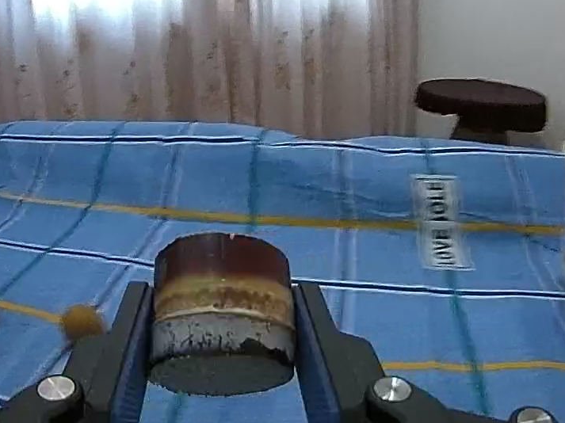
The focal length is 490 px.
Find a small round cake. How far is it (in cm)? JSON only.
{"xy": [223, 330], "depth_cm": 9.6}
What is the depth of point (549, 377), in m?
0.20
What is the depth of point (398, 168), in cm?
38.6
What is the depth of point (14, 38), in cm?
111.6
